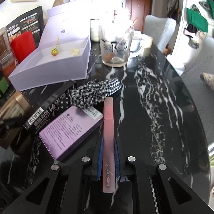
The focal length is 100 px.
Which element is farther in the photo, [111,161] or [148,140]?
[148,140]

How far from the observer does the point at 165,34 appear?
1.225ft

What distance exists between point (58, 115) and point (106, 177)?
11.8 cm

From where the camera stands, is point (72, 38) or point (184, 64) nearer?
point (72, 38)

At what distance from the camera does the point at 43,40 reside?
29.7 cm

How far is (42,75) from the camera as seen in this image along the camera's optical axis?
19.3cm

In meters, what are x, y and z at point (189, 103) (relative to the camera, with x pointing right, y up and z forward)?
(0.189, 0.012, 0.176)

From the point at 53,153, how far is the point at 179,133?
0.628ft

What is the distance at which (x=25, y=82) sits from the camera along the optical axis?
195 millimetres

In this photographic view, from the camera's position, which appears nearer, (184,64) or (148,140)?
(148,140)

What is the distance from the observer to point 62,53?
1.081ft

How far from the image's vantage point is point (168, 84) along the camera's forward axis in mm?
211

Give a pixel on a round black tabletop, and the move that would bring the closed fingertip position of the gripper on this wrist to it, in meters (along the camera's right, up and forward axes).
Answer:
(160, 102), offset (0.099, 0.054, 0.049)

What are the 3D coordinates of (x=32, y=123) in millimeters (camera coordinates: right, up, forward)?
(-112, -23, 120)

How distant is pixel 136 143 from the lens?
0.13 metres

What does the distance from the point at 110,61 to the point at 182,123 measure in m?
0.21

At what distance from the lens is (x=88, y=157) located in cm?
7.3

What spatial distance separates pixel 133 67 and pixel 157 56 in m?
0.16
